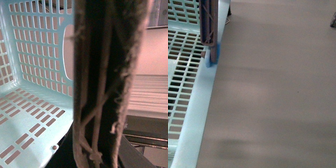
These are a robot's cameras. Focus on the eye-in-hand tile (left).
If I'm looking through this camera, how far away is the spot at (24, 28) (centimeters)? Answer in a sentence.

The distance from the camera to the spot at (24, 28) is 29.2 cm.

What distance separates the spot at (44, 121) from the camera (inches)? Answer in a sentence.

Along the camera's viewing axis, the spot at (44, 121) is 10.5 in out.

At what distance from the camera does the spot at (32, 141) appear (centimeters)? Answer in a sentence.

The spot at (32, 141) lies at roughly 23.3 cm from the camera.

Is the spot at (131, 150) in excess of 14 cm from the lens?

no

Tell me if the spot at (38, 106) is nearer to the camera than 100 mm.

no

